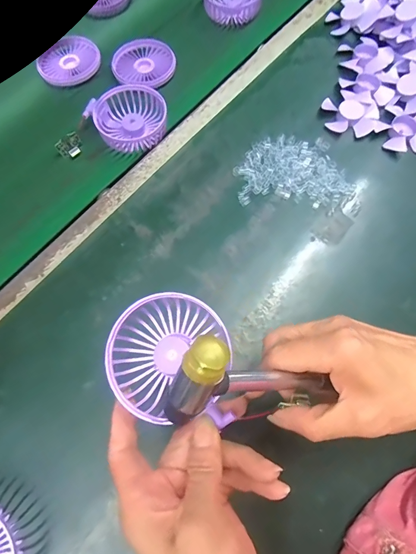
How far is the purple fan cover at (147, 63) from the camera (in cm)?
48.2
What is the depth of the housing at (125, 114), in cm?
43.3
